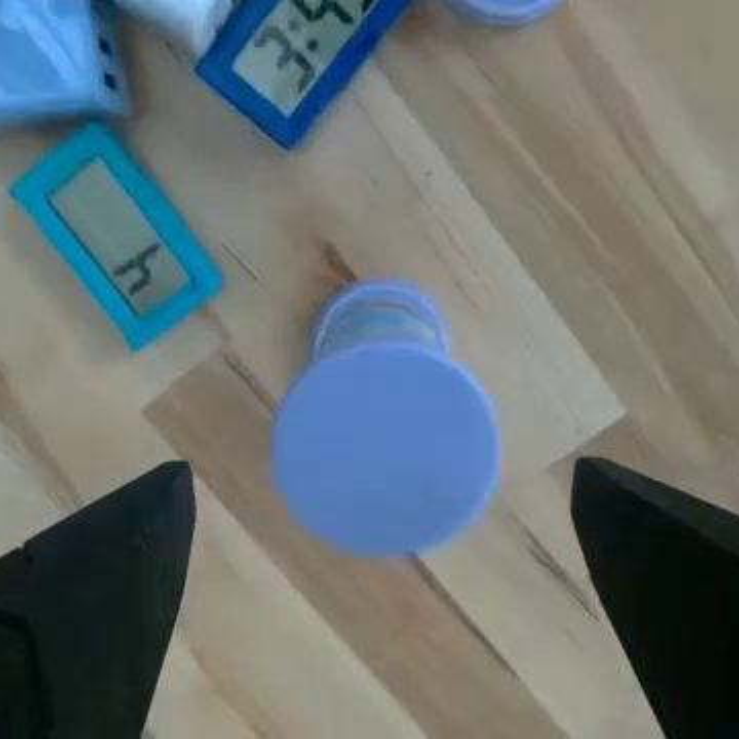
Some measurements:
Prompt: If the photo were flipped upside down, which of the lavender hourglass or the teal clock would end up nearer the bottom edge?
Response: The teal clock.

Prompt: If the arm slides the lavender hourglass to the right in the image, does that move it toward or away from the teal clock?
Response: Away from.

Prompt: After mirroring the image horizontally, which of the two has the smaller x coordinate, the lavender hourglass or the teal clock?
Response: The lavender hourglass.

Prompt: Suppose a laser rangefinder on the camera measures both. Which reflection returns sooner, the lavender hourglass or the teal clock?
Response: The lavender hourglass.

